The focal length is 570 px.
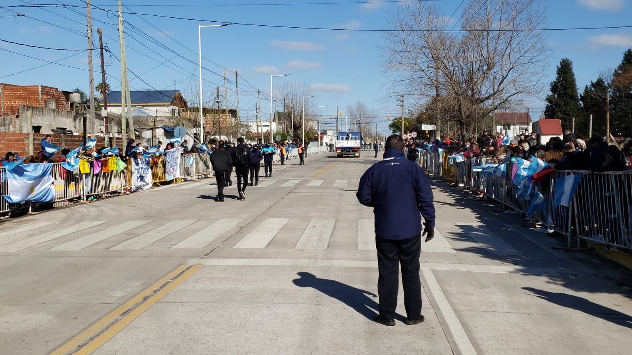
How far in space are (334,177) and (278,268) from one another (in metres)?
19.5

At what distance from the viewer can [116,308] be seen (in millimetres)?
6117

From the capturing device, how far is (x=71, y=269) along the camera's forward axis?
8.12 meters

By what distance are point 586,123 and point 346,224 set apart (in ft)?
217

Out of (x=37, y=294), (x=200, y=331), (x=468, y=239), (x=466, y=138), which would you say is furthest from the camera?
(x=466, y=138)

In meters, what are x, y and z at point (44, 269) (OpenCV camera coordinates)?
(-3.88, 1.32, 8.16)

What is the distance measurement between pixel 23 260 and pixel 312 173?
854 inches

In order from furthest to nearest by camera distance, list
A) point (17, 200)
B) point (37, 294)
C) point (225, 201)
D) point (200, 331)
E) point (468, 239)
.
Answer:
point (225, 201), point (17, 200), point (468, 239), point (37, 294), point (200, 331)

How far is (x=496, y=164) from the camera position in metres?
15.3

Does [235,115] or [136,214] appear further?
[235,115]

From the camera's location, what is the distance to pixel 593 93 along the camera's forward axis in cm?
6544

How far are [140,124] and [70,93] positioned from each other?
12477mm

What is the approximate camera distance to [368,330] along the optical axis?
5.37 meters

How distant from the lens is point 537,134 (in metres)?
28.0

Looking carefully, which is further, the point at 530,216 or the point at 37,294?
the point at 530,216

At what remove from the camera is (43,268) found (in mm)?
8250

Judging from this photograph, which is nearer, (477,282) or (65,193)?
(477,282)

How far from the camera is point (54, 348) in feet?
16.1

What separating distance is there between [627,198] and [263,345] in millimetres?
6168

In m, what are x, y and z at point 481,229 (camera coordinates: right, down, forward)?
(3.44, 1.09, 11.92)

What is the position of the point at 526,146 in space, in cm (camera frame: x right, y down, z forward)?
(576, -85, 1564)

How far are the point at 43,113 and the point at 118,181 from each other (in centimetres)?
1711

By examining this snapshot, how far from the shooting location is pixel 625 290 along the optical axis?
721 cm
